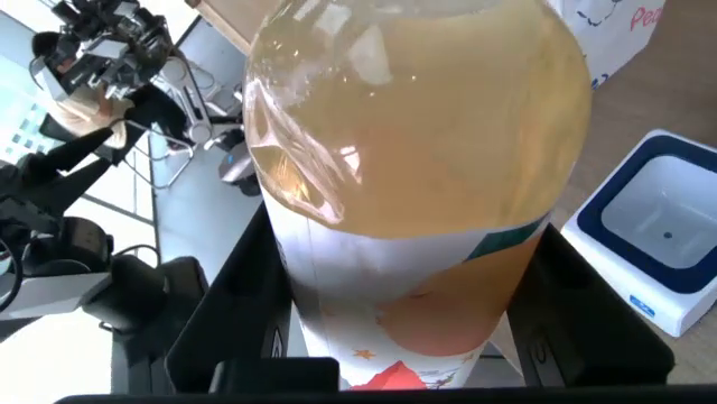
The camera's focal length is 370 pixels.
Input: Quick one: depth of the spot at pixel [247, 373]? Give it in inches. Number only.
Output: 2.4
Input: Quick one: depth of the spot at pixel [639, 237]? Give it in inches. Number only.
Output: 10.2
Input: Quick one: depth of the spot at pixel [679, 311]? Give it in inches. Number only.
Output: 9.0
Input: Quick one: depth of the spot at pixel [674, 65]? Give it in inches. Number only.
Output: 14.4
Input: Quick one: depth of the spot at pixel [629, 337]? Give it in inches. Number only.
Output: 2.7
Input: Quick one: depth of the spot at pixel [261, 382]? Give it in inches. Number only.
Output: 2.4
